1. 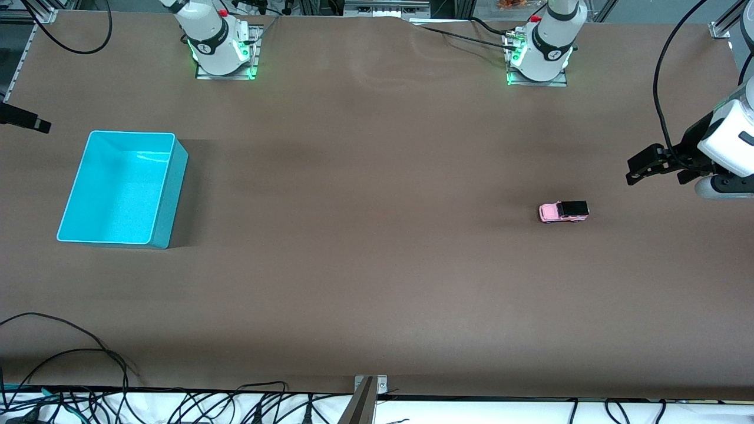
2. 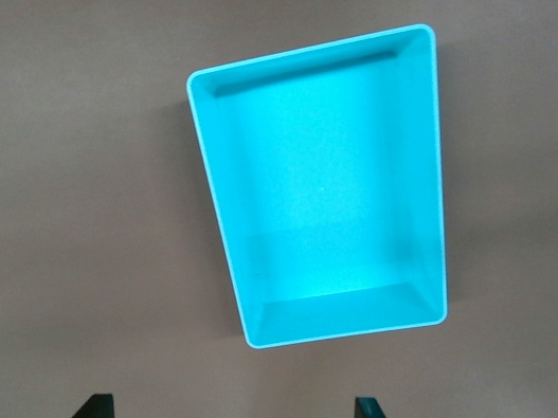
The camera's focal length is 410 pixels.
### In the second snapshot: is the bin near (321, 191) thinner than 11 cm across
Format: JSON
{"answer": false}

